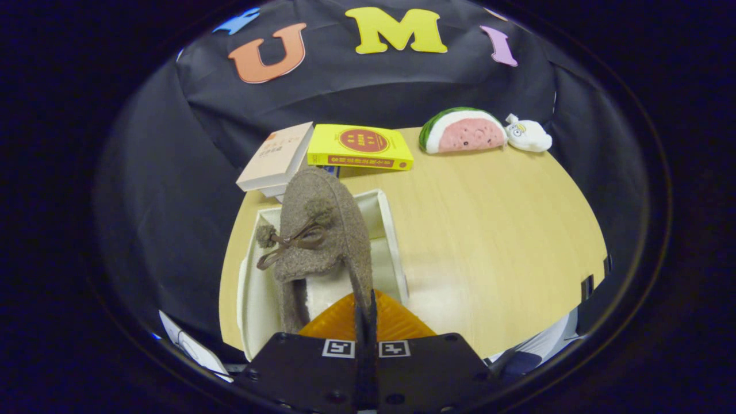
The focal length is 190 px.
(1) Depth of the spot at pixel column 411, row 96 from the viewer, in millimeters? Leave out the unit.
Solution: 579
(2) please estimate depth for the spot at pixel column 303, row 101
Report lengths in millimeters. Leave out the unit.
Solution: 563
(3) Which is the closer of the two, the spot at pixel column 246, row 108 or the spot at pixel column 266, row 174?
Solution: spot at pixel column 266, row 174
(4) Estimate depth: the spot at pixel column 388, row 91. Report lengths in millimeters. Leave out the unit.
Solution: 561
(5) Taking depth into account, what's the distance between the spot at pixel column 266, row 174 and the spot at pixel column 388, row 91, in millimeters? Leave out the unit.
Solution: 557
